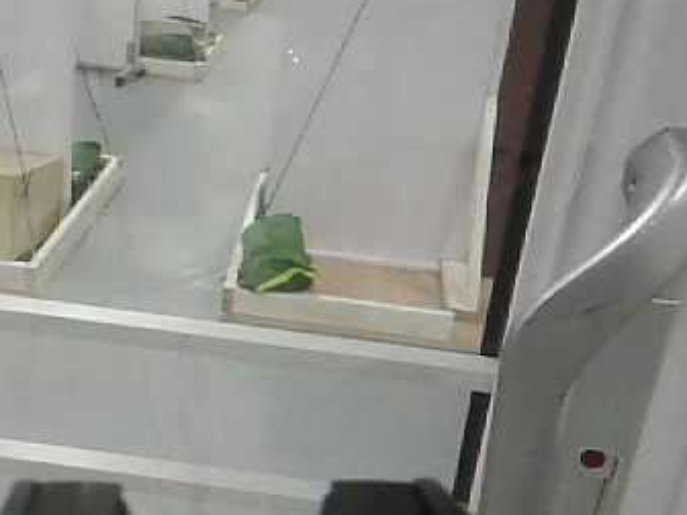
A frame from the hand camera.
Pixel <530, 88> sits 0.41 m from the camera.
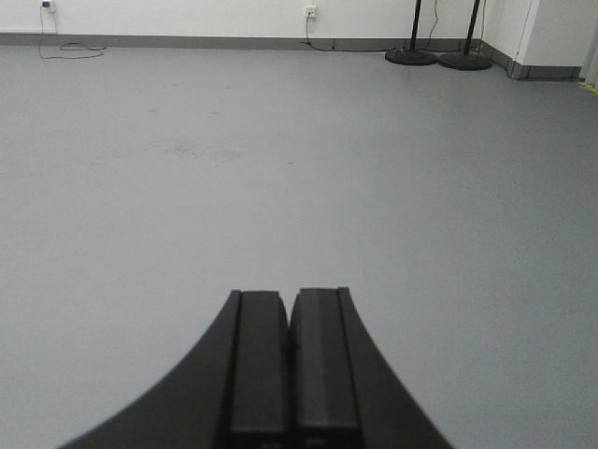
Pixel <301, 151> sits 2.16 m from the camera.
